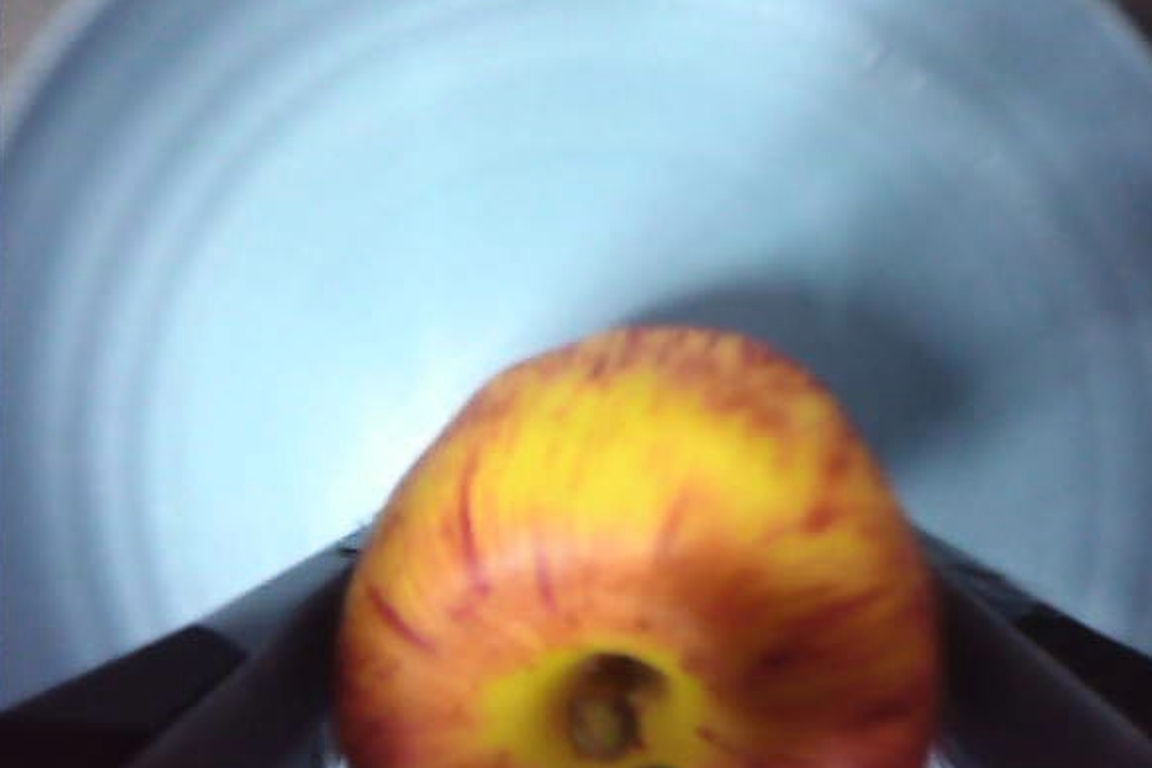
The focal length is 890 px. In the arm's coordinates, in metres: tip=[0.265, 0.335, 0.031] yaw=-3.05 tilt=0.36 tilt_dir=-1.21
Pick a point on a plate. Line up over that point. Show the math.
Plate: pixel (337, 157)
Where the gripper would land: (640, 543)
Error right in the picture ≈ -0.049 m
Error up in the picture ≈ 0.059 m
Picture right, in the arm's axes = (cos(yaw), sin(yaw)) = (cos(-3.05), sin(-3.05)) = (-0.996, -0.091)
Picture up, in the arm's axes = (-sin(yaw), cos(yaw)) = (0.091, -0.996)
Move = error right × picture right + error up × picture up = -0.049 × (-0.996, -0.091) + 0.059 × (0.091, -0.996) = (0.054, -0.054) m
New position = tip + move = (0.265, 0.335) + (0.054, -0.054) = (0.319, 0.281) m
Distance to move = √(0.054² + (-0.054)²) = 0.076 m
Lined up before the move (within 0.02 m)? 0.076 ≥ 0.02, so no
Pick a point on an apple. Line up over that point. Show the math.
Apple: pixel (650, 563)
Where the gripper would land: (640, 543)
Error right in the picture ≈ 0.006 m
Error up in the picture ≈ 0.011 m (measured in the arm's xy plane; from this camera angle, the point appears below the landing spot)
Picture right, in the arm's axes = (cos(yaw), sin(yaw)) = (cos(-3.05), sin(-3.05)) = (-0.996, -0.091)
Picture up, in the arm's axes = (-sin(yaw), cos(yaw)) = (0.091, -0.996)
Move = error right × picture right + error up × picture up = 0.006 × (-0.996, -0.091) + 0.011 × (0.091, -0.996) = (-0.005, -0.012) m
New position = tip + move = (0.265, 0.335) + (-0.005, -0.012) = (0.260, 0.323) m
Distance to move = √((-0.005)² + (-0.012)²) = 0.013 m
Lined up before the move (within 0.02 m)? 0.013 < 0.02, so yes
